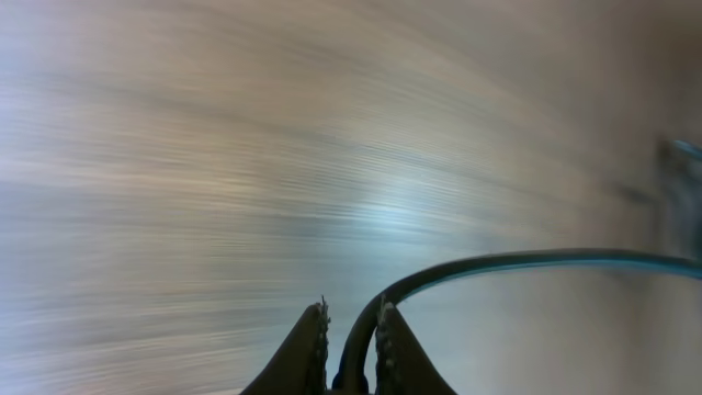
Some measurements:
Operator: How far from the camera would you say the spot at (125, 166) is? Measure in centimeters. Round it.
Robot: 19 cm
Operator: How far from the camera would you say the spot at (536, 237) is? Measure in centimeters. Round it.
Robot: 42 cm
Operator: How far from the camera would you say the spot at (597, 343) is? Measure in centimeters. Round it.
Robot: 57 cm
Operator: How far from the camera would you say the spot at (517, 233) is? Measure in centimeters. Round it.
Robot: 40 cm
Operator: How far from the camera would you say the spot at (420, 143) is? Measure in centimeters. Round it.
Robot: 30 cm
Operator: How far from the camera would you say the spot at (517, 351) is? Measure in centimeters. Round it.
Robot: 43 cm
